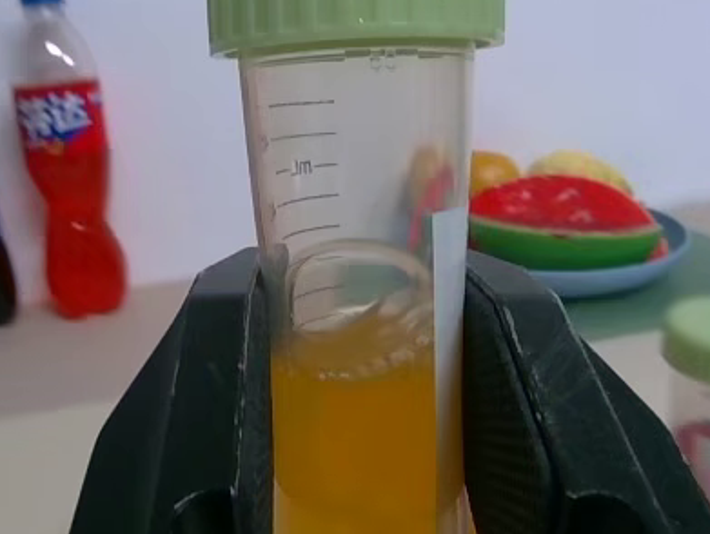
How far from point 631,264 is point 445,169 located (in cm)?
45.2

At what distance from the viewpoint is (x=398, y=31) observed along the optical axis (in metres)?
0.070

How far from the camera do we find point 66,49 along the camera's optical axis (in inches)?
19.09

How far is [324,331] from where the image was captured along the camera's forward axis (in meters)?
0.083

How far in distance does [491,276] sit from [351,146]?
0.024 meters

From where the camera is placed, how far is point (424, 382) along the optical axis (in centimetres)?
8.4

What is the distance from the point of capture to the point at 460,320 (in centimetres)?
8.6

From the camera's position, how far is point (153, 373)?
0.235 ft

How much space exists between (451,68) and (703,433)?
17.4cm

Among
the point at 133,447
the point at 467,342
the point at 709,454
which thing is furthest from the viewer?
the point at 709,454

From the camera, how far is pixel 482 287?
0.084 metres

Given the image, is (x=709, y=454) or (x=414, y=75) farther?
(x=709, y=454)

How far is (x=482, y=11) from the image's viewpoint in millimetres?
75

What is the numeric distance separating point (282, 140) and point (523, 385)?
0.118 feet

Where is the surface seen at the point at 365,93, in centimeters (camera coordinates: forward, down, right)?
(7.4, -1.8, 0.1)

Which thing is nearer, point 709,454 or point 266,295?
point 266,295

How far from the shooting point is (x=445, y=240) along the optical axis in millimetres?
82

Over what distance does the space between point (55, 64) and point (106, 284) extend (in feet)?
0.545

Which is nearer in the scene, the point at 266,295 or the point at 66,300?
the point at 266,295

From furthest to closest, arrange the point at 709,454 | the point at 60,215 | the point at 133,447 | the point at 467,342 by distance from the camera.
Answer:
the point at 60,215, the point at 709,454, the point at 467,342, the point at 133,447

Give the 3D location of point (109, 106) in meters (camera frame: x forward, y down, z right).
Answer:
(0.527, -0.122, -0.187)

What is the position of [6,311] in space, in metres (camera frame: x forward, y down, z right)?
(0.520, 0.034, -0.260)

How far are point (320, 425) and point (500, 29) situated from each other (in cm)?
5.0
